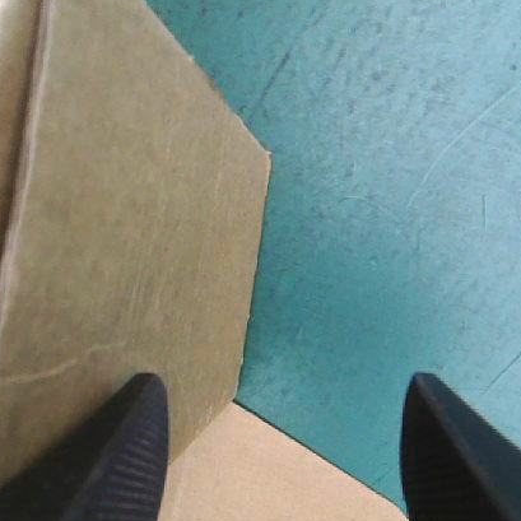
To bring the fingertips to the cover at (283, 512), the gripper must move 0 cm to the right, 12 cm down and 10 cm forward.
